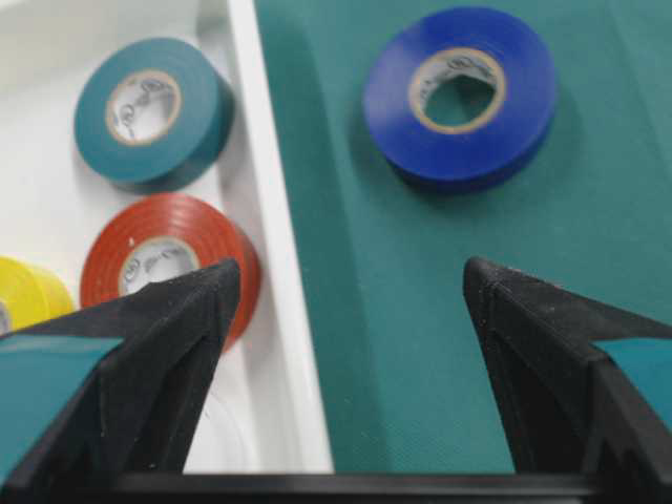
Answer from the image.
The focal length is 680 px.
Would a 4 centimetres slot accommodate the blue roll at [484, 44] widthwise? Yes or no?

No

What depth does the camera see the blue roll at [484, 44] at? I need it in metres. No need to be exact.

0.27

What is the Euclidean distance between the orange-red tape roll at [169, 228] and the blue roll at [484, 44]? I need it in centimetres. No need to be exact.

15

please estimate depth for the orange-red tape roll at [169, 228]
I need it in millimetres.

281

